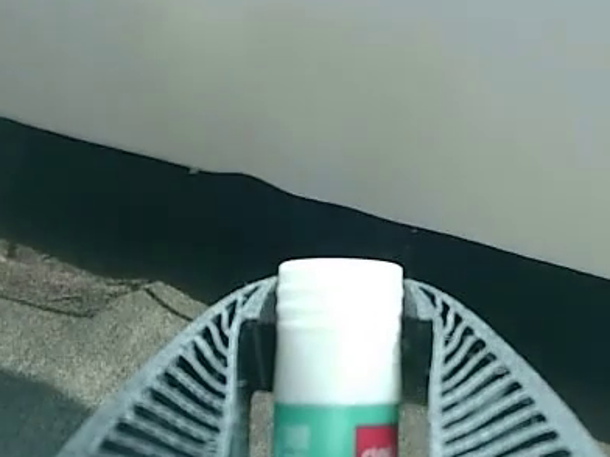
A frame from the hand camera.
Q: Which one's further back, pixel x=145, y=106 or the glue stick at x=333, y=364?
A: pixel x=145, y=106
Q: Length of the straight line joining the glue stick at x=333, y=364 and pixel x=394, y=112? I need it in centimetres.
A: approx. 33.7cm
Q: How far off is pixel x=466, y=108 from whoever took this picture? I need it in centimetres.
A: approx. 40.9cm
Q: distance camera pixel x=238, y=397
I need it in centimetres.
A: approx. 10.4cm
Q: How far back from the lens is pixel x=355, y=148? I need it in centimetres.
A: approx. 46.5cm
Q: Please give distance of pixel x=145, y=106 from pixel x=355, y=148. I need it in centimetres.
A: approx. 16.4cm
